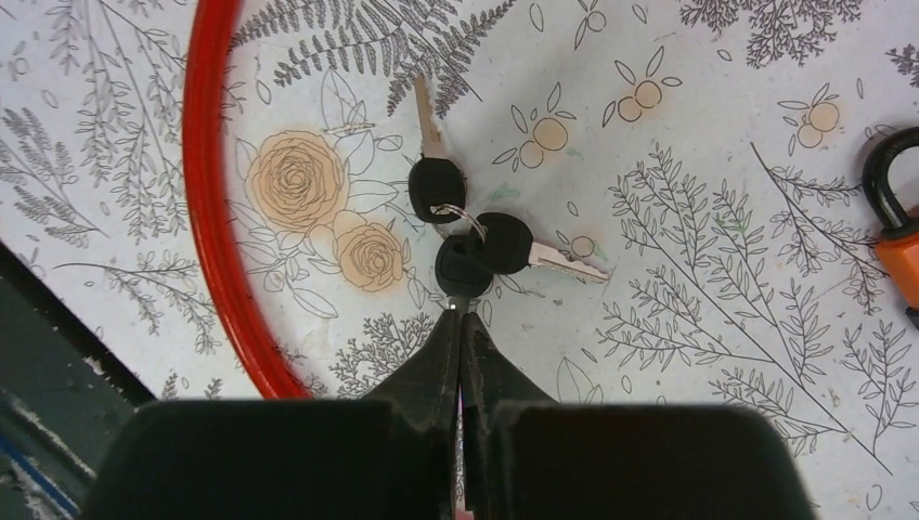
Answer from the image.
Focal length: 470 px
I need to move sideways to line up with the small dark metal key at (435, 178), and the move is 10 mm to the left.
For the fingertips to be even with the orange padlock at (897, 244), the arm must advance 23 mm.
In the pointing direction, the distance still to close between the jaws and the small dark metal key at (435, 178) is 51 mm.
